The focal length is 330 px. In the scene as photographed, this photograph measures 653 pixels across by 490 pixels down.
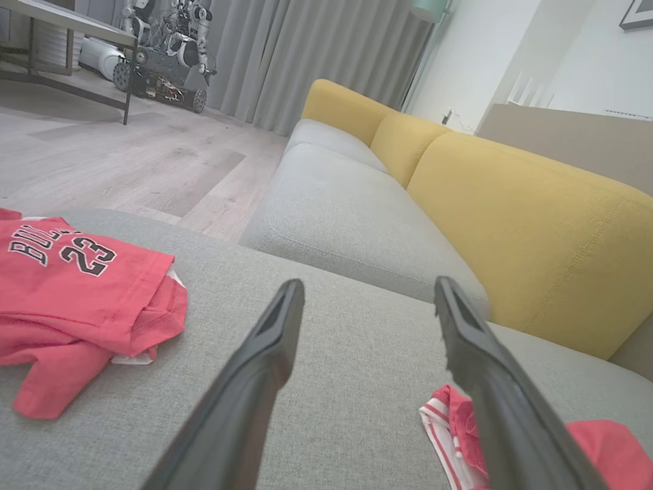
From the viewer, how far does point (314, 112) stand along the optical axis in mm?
2794

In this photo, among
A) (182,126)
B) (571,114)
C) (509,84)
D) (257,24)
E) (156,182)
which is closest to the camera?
(571,114)

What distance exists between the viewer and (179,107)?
2947mm

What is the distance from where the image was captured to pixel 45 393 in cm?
19.4

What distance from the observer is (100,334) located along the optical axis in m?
0.22

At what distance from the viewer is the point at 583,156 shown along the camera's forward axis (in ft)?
3.36

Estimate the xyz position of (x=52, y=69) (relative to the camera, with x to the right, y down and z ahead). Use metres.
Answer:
(-1.901, -1.218, 2.489)

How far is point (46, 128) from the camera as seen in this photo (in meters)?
1.55

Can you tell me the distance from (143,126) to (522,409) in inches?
95.68

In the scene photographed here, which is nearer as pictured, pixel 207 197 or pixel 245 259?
pixel 245 259

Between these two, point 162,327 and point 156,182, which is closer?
point 162,327

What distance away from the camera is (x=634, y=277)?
604 millimetres

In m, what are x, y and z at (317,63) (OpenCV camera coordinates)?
(-0.075, -1.782, 3.359)

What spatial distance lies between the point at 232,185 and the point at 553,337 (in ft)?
5.06

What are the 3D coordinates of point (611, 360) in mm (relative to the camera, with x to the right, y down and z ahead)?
(710, 288, 725)

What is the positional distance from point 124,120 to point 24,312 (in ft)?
7.32

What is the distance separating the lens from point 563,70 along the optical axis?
1.60 metres

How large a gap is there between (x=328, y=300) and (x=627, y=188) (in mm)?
697

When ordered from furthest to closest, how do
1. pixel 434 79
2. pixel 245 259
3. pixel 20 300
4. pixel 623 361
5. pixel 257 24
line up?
pixel 257 24 > pixel 434 79 > pixel 623 361 > pixel 245 259 > pixel 20 300

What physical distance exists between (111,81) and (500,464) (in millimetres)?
3531

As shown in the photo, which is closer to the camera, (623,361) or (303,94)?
(623,361)

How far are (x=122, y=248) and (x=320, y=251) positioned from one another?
1.204 ft

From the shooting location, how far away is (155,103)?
2778mm
